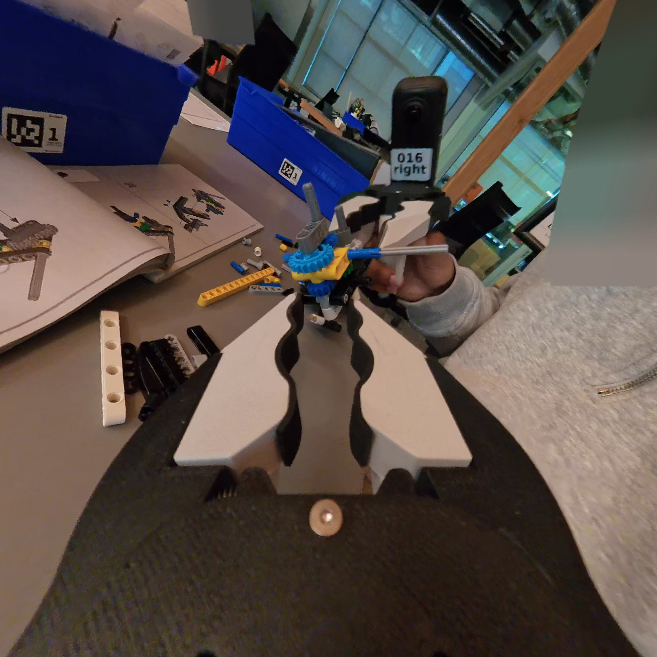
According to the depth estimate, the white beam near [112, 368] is 14.6 cm from the camera.
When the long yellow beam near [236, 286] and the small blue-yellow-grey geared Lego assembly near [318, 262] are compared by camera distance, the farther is the long yellow beam.
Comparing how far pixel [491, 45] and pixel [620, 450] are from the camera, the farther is pixel [491, 45].
